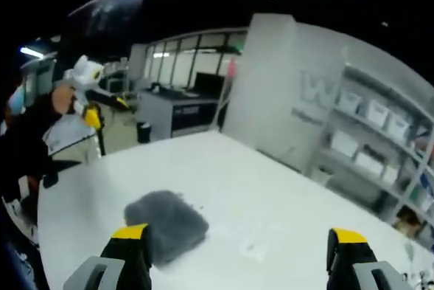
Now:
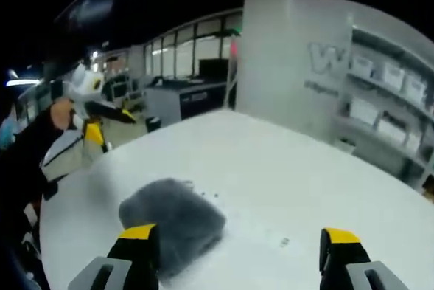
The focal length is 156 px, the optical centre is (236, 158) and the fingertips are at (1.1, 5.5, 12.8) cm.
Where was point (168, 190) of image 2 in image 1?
[166, 199]
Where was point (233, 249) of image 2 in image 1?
[214, 254]
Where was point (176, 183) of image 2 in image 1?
[171, 194]
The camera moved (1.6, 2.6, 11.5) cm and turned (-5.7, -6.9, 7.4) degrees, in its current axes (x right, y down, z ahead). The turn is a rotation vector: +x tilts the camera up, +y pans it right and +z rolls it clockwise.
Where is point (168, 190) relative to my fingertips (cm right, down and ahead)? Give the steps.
Match in image 1: (166, 199)
Lens distortion: too large to triangulate
Estimated depth: about 30.9 cm
Right of the camera: about -14.6 cm
Down from the camera: about 6.9 cm
Offset = (right, down, depth) - fingertips = (-14.6, 6.9, 30.9) - (1.1, 5.5, 12.8) = (-15.7, 1.4, 18.1) cm
Between the fingers? no
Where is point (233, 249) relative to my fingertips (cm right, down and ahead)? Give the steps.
Match in image 1: (214, 254)
Lens distortion: too large to triangulate
Estimated depth: about 26.9 cm
Right of the camera: about -0.4 cm
Down from the camera: about 17.8 cm
Offset = (right, down, depth) - fingertips = (-0.4, 17.8, 26.9) - (1.1, 5.5, 12.8) = (-1.5, 12.3, 14.1) cm
Between the fingers? no
